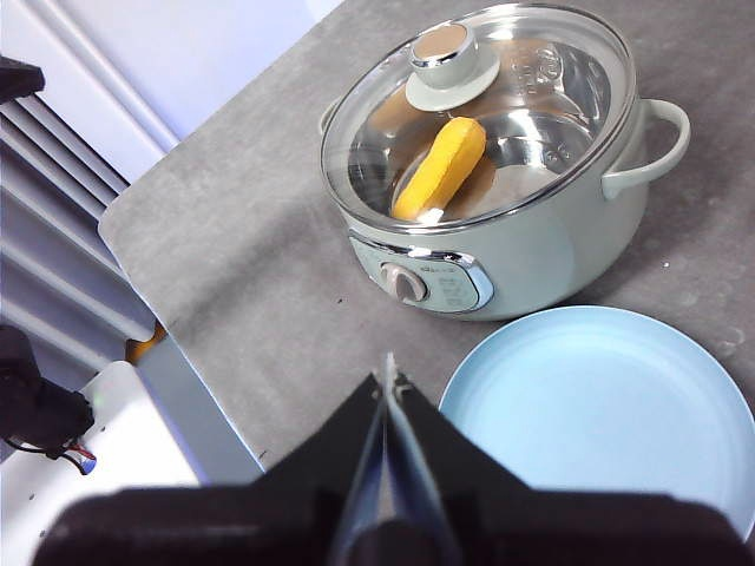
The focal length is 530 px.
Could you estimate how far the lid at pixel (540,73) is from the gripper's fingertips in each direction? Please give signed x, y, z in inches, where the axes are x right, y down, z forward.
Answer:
(5.2, -8.0, 12.7)
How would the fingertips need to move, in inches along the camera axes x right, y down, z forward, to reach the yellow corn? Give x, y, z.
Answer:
(2.4, -5.5, 12.9)
